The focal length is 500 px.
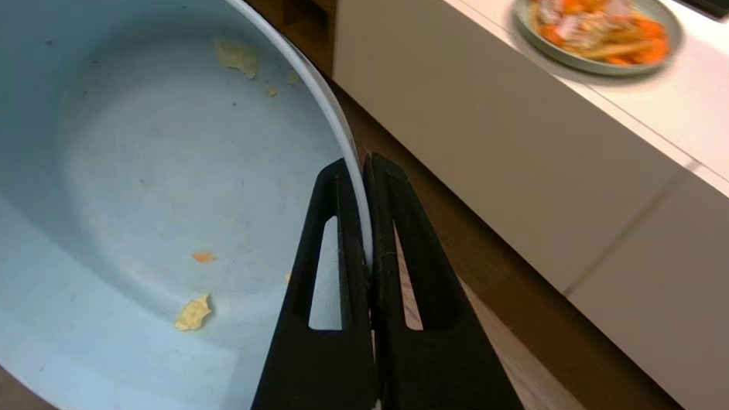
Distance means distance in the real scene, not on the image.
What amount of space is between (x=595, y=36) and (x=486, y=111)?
0.546 ft

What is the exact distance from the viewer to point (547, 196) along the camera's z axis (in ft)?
2.302

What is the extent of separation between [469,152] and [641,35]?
10.75 inches

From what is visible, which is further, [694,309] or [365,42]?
[365,42]

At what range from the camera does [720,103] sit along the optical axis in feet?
1.956

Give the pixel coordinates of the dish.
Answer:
(117, 183)

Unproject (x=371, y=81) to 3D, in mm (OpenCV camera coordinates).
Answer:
(7, -224, 911)

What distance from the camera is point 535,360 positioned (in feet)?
2.720

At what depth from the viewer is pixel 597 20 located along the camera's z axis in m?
0.594

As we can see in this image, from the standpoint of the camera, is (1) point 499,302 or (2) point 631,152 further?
(1) point 499,302

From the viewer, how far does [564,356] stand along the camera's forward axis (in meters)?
0.838

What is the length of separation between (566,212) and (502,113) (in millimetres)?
156

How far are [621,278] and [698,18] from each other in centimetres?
35.9

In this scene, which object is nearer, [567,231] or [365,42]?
[567,231]

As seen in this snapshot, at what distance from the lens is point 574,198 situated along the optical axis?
665mm

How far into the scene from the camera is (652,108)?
0.581 m

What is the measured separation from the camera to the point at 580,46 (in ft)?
1.944

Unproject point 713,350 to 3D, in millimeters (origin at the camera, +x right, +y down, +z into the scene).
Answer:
(398, 167, 615)
